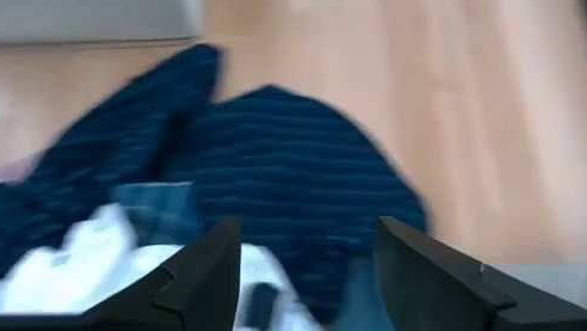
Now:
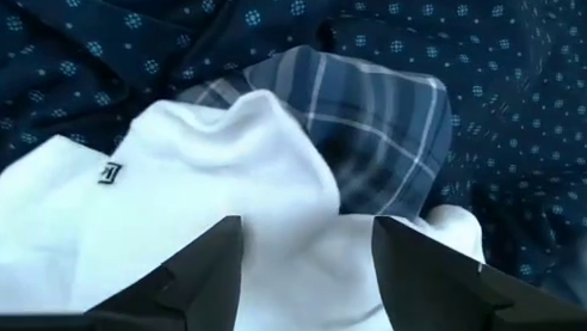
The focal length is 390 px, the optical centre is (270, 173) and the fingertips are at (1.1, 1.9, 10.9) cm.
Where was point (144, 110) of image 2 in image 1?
[73, 226]
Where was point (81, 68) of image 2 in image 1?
[48, 215]
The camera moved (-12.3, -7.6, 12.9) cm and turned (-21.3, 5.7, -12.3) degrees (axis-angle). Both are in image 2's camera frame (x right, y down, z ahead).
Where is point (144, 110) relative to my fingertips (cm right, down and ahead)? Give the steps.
In image 1: (73, 226)
Lens distortion: small
Without the rotation = (73, 226) rotated by (21.3, -5.7, 12.3) degrees = (21, 26)
Parallax in x = 21 - 144 = -123 px
Pixels from centre = 21 - 270 = -249 px
Depth = (focal length * move right - pixels from centre * move ahead) / parallax = (390 * (-12.3) - (-249) * 12.9) / (-123) = (-4797 - (-3212.1)) / (-123) = -1584.9 / (-123) = 12.9 cm
Right of the camera = (x - centre x) * depth / focal length = (144 - 270) * 12.9 / 390 = -4.2 cm
Down from the camera = (y - centre y) * depth / focal length = (110 - 173) * 12.9 / 390 = -2.1 cm
Offset = (right, down, depth) - fingertips = (-4.2, -2.1, 12.9) - (1.1, 1.9, 10.9) = (-5.3, -4.0, 2.0) cm
Between the fingers? no
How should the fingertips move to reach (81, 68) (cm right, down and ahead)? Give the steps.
In image 1: (48, 215)
Lens distortion: small
Without the rotation = (48, 215) rotated by (21.3, -5.7, 12.3) degrees = (-9, 6)
Parallax in x = -9 - 81 = -90 px
Pixels from centre = -9 - 270 = -279 px
Depth = (focal length * move right - pixels from centre * move ahead) / parallax = (390 * (-12.3) - (-279) * 12.9) / (-90) = (-4797 - (-3599.1)) / (-90) = -1197.9 / (-90) = 13.3 cm
Right of the camera = (x - centre x) * depth / focal length = (81 - 270) * 13.3 / 390 = -6.4 cm
Down from the camera = (y - centre y) * depth / focal length = (68 - 173) * 13.3 / 390 = -3.6 cm
Offset = (right, down, depth) - fingertips = (-6.4, -3.6, 13.3) - (1.1, 1.9, 10.9) = (-7.5, -5.5, 2.4) cm
Between the fingers? no
